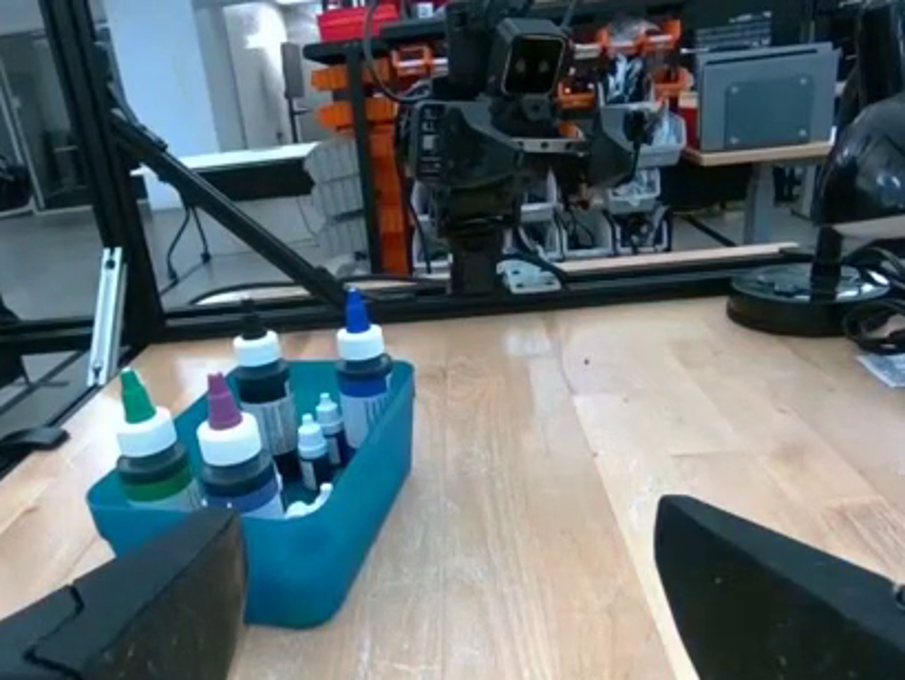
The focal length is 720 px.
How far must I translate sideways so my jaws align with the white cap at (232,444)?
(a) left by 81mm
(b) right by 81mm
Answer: (a)
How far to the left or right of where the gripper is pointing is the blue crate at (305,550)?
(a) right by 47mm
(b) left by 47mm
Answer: (b)
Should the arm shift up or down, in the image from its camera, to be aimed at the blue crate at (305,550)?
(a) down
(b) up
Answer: (a)
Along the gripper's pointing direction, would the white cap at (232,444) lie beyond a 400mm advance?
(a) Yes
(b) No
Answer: (b)
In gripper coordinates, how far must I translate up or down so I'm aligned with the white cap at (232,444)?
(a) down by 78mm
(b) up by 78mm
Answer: (a)
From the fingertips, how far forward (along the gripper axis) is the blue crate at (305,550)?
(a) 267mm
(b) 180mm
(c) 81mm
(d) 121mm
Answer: (b)
